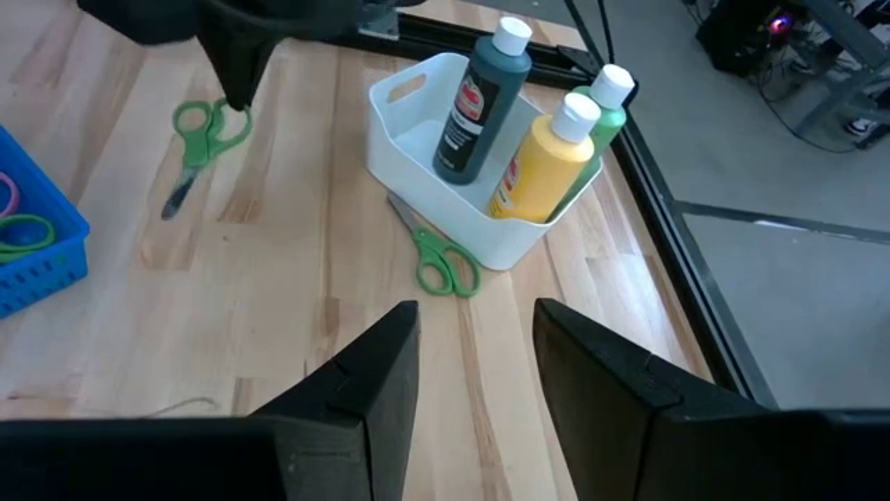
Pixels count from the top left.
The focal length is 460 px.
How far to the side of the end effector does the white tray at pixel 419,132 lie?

left: 3.6 cm

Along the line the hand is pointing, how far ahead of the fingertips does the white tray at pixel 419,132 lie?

40.4 cm

